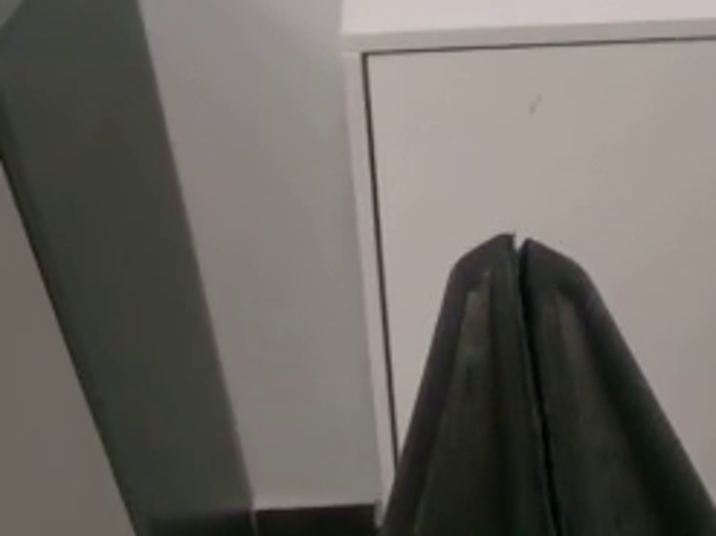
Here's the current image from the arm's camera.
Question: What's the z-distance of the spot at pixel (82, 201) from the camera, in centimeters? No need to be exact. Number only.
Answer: 69

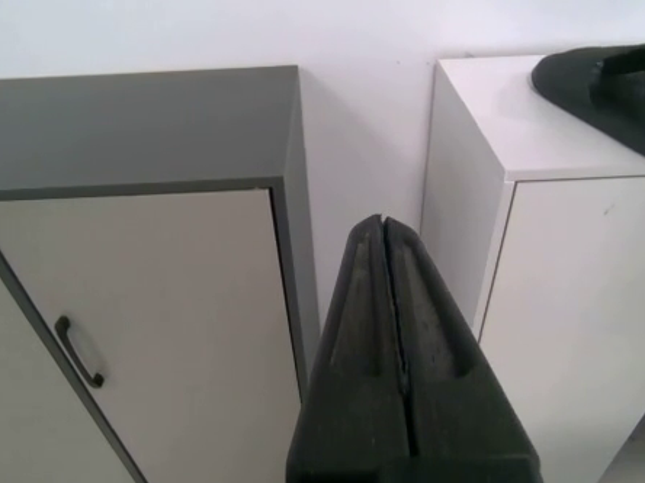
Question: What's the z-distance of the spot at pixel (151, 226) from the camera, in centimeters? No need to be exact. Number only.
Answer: 45

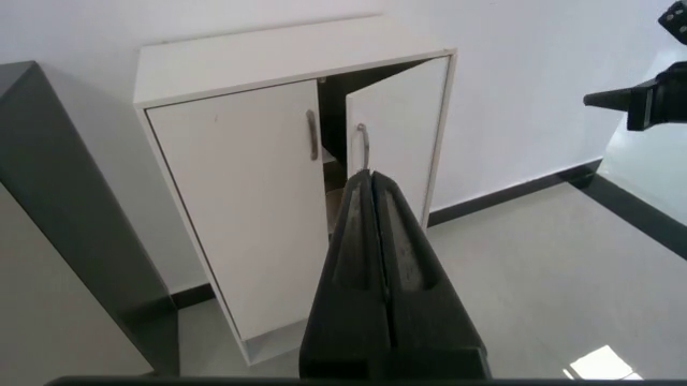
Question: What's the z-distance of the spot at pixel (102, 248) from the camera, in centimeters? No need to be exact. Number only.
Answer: 78

